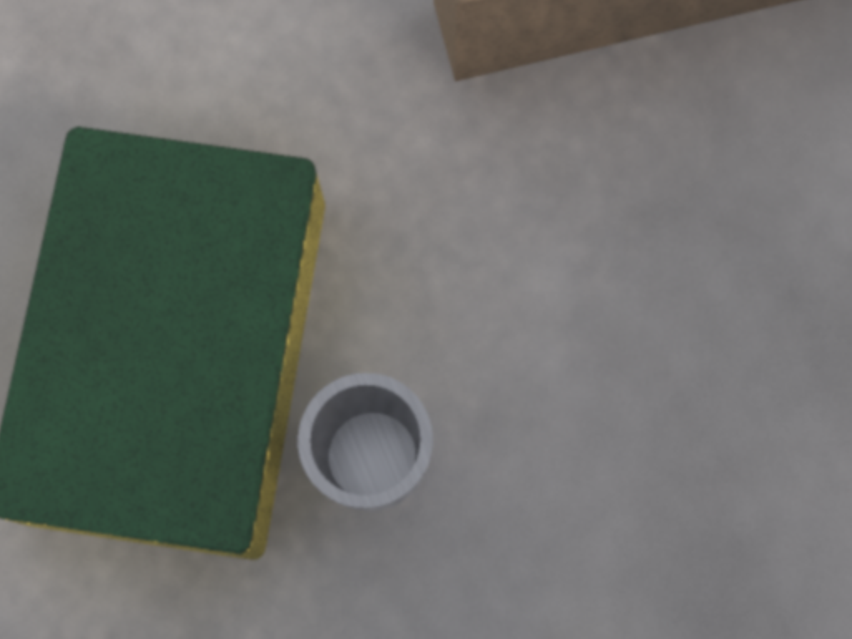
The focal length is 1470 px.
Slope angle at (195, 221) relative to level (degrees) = 0
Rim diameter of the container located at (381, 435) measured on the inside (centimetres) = 3.1
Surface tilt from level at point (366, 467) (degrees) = 0
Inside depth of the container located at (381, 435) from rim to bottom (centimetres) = 3.9
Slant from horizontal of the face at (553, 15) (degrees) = 90
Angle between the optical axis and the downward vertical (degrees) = 12
